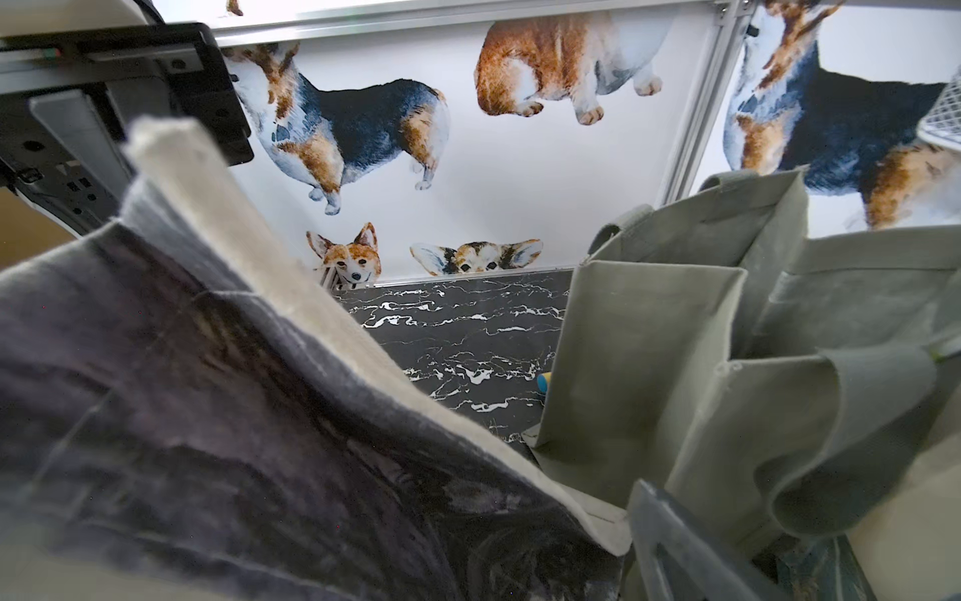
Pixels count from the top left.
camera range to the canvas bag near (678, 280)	0.216 meters
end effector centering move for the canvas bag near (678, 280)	right: 0.135 meters / up: 0.004 meters
